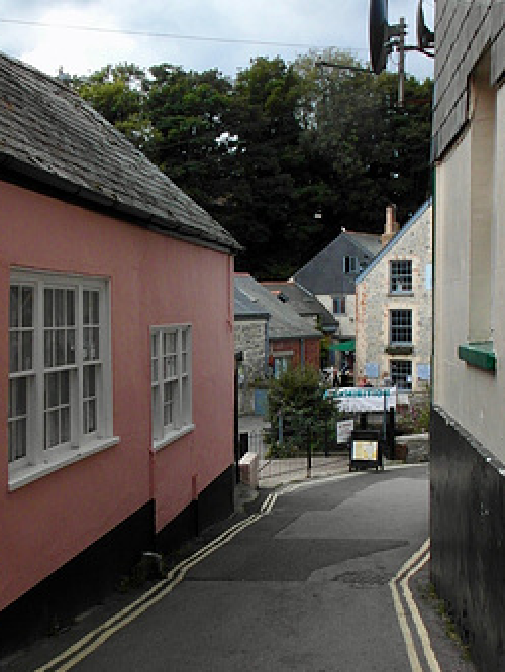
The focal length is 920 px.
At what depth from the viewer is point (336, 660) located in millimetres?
6778

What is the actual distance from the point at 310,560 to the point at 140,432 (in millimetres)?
2801

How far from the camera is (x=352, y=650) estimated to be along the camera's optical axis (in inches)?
278

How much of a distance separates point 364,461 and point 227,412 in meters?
12.3

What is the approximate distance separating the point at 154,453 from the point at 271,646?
14.0 ft

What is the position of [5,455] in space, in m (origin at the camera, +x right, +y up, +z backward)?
(-1.88, -0.91, -6.98)

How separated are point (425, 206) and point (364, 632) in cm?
3934

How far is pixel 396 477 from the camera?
24.7 metres

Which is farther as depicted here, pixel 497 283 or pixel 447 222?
pixel 447 222

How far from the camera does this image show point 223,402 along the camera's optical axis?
51.7 feet

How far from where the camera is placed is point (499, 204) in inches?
250

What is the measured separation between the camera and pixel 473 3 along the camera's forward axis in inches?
283

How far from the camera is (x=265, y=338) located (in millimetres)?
46000

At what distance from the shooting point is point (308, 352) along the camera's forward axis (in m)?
50.4

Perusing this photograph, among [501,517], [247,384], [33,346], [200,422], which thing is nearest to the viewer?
[501,517]

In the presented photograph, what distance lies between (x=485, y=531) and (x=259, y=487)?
16.2 meters

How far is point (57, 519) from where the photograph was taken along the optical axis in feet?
26.1

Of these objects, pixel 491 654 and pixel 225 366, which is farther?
pixel 225 366

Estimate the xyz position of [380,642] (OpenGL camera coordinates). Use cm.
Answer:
(104, -249, -733)

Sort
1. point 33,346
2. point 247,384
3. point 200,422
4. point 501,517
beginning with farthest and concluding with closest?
1. point 247,384
2. point 200,422
3. point 33,346
4. point 501,517

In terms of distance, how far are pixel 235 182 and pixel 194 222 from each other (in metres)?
54.8

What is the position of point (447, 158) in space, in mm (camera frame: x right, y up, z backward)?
(1903, 1726, -9064)
